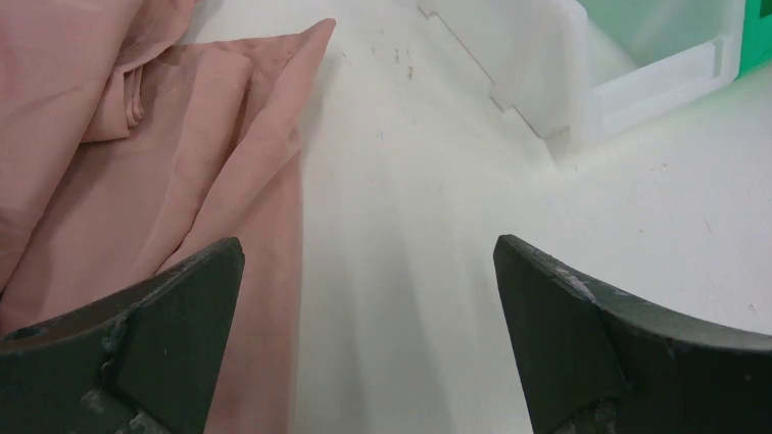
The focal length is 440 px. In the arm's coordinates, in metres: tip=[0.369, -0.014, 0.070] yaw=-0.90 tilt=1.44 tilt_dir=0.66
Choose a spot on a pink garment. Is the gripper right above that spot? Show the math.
Pink garment: at (116, 138)
Where the gripper would land: (365, 300)
Gap right in the image ≈ -0.122 m
Gap up in the image ≈ 0.074 m
Image right, in the arm's axes = (cos(yaw), sin(yaw)) = (cos(-0.90), sin(-0.90)) = (0.622, -0.783)
Image up, in the arm's axes = (-sin(yaw), cos(yaw)) = (0.783, 0.622)
Move = gap right × image right + gap up × image up = -0.122 × (0.622, -0.783) + 0.074 × (0.783, 0.622) = (-0.018, 0.142) m
Target = tip + move = (0.369, -0.014) + (-0.018, 0.142) = (0.351, 0.128) m
Length of the move = √((-0.018)² + 0.142²) = 0.143 m
Lined up (within 0.02 m)? 0.143 ≥ 0.02, so no
